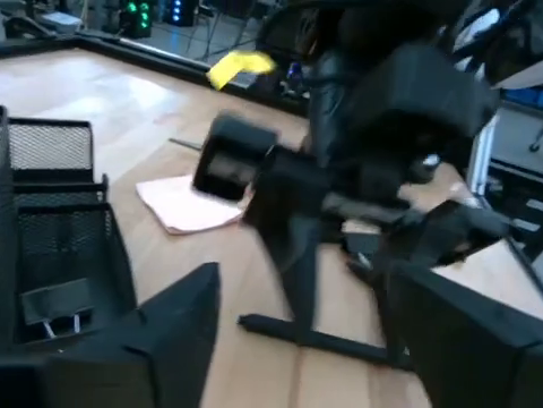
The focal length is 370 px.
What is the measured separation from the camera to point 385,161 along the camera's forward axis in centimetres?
19.9

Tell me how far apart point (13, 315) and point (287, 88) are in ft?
1.885

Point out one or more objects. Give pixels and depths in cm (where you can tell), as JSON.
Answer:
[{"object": "black pen", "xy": [316, 338]}, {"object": "wooden table", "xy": [72, 96], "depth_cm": 47.2}, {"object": "black mesh organizer", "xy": [5, 227]}]

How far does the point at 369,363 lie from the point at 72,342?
0.566 ft

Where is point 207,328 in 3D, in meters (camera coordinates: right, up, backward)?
(-0.016, -0.031, -0.090)

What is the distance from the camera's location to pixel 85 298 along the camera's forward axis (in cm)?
20.4

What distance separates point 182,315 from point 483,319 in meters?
0.057

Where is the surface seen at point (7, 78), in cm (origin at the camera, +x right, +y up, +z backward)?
(-34.4, 16.3, -47.0)

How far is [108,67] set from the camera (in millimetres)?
617

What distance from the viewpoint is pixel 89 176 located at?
0.315 meters

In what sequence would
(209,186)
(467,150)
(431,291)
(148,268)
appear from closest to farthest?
(431,291), (209,186), (148,268), (467,150)

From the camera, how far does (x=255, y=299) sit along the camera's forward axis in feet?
0.831

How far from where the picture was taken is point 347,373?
22.1cm

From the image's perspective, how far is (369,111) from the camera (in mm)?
176

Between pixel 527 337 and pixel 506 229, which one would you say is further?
pixel 506 229

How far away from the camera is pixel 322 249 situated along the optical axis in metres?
0.325

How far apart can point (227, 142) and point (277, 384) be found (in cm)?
13.5

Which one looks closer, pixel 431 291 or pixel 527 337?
pixel 527 337
